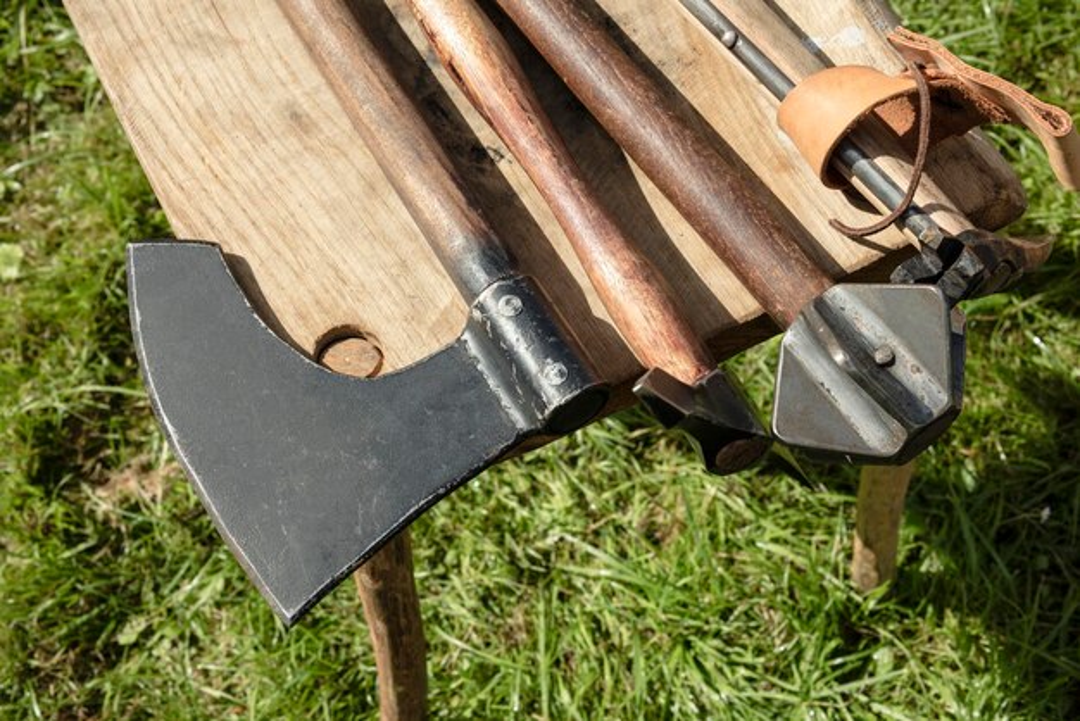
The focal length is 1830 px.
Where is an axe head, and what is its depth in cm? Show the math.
Pixel: (328, 425)
Opposite edges: (156, 411), (587, 421)
Size in the image = √((587 - 156)² + (421 - 411)²) = 431 px
True size ≈ 19.3 cm
Depth = focal length × true size / size in the image = 1830 × 19.3 / 431 = 81.9 cm
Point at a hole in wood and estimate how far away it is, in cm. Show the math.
Pixel: (351, 352)
Opposite edges: (318, 344), (382, 363)
Size in the image = √((382 - 318)² + (363 - 344)²) = 67 px
True size ≈ 3.1 cm
Depth = focal length × true size / size in the image = 1830 × 3.1 / 67 = 84.7 cm
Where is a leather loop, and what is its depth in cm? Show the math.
Pixel: (834, 111)
Opposite edges: (796, 145), (880, 71)
Size in the image = √((880 - 796)² + (145 - 71)²) = 112 px
True size ≈ 5.1 cm
Depth = focal length × true size / size in the image = 1830 × 5.1 / 112 = 83.3 cm
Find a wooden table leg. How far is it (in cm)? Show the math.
Pixel: (879, 523)
Opposite edges: (866, 590), (889, 466)
Size in the image = √((889 - 866)² + (590 - 466)²) = 126 px
True size ≈ 7.8 cm
Depth = focal length × true size / size in the image = 1830 × 7.8 / 126 = 113.3 cm
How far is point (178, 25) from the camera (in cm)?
93.6
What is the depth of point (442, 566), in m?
1.256
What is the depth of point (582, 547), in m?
1.251
